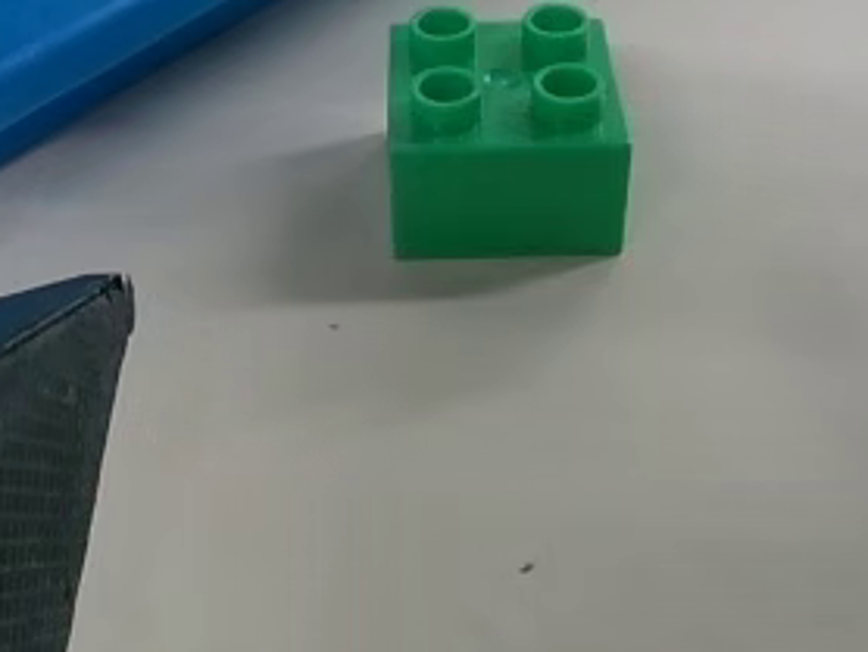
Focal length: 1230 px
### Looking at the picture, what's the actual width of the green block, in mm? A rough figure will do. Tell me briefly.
Around 31 millimetres across.

